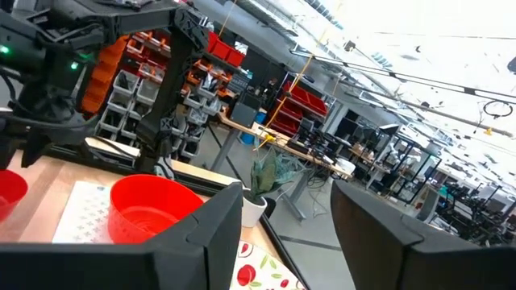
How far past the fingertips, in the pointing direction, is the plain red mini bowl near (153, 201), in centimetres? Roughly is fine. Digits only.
21

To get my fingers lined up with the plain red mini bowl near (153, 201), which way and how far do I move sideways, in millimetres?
left: 156

